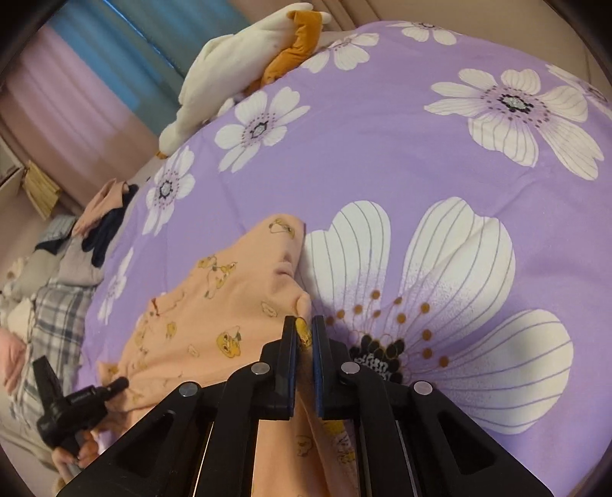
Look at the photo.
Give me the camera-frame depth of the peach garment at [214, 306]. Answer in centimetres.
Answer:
The depth is 19.3 centimetres.
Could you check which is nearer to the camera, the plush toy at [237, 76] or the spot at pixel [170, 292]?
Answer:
That would be the spot at pixel [170, 292].
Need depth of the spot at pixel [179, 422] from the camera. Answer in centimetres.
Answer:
Its depth is about 4.9 centimetres.
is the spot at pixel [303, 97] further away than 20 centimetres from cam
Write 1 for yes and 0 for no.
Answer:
1
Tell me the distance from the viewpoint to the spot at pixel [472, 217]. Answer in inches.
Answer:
Approximately 4.9 inches.
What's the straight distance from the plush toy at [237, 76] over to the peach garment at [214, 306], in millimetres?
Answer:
roughly 594 millimetres
